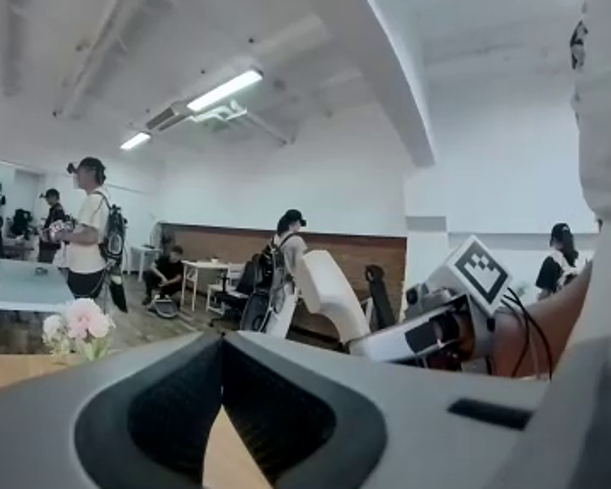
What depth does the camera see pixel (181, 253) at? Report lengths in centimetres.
384.1 centimetres.
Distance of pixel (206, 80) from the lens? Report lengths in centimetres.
288.2 centimetres.
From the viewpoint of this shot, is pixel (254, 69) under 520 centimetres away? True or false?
True.
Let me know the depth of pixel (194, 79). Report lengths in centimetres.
286.6 centimetres.
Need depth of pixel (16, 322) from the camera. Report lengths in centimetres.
147.8 centimetres.
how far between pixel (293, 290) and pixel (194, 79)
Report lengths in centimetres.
306.0 centimetres.
